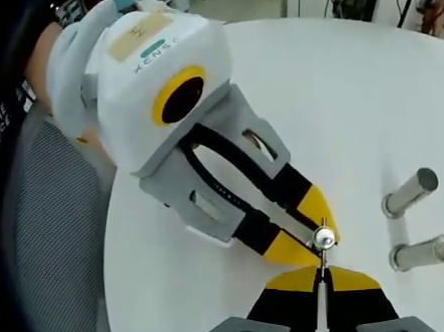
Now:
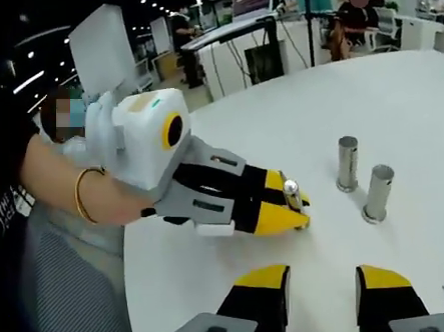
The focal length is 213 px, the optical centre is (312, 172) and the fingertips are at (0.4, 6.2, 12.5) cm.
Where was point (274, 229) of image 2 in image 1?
[283, 261]
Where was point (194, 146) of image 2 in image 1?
[231, 99]
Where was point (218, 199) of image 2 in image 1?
[226, 204]
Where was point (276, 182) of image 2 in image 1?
[313, 208]
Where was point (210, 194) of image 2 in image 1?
[218, 192]
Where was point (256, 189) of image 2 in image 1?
[282, 207]
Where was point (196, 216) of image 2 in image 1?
[188, 216]
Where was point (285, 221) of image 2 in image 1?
[299, 260]
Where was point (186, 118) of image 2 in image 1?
[217, 71]
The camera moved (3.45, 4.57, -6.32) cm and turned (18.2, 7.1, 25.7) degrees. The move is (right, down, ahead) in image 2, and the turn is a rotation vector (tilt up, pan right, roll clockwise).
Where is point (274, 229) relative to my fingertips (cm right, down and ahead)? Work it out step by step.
Match in image 1: (283, 261)
Lens distortion: small
Without the rotation = (283, 261) rotated by (-18.2, -7.1, -25.7) degrees = (316, 368)
Disparity in y = 368 - 229 = 139 px
Pixels from centre = 368 - 172 = 196 px
Depth = (focal length × move down - pixels from centre × move ahead) / disparity = (213 × 4.57 - 196 × (-6.32)) / 139 = (973.41 - (-1238.72)) / 139 = 2212.13 / 139 = 15.9 cm
Right of the camera ≈ -2.9 cm
Down from the camera ≈ 4.4 cm
From the fingertips = (right, down, depth) - fingertips = (-2.9, 4.4, 15.9) - (0.4, 6.2, 12.5) = (-3.3, -1.8, 3.4) cm
Between the fingers? no
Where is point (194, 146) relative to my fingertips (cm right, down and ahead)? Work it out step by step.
Match in image 1: (231, 99)
Lens distortion: large, but it has little effect on this depth
Without the rotation = (231, 99) rotated by (-18.2, -7.1, -25.7) degrees = (193, 214)
Disparity in y = 214 - 146 = 68 px
Pixels from centre = 214 - 172 = 42 px
Depth = (focal length × move down - pixels from centre × move ahead) / disparity = (213 × 4.57 - 42 × (-6.32)) / 68 = (973.41 - (-265.44)) / 68 = 1238.85 / 68 = 18.2 cm
Right of the camera ≈ -11.3 cm
Down from the camera ≈ -2.6 cm
From the fingertips = (right, down, depth) - fingertips = (-11.3, -2.6, 18.2) - (0.4, 6.2, 12.5) = (-11.7, -8.8, 5.7) cm
Between the fingers? no
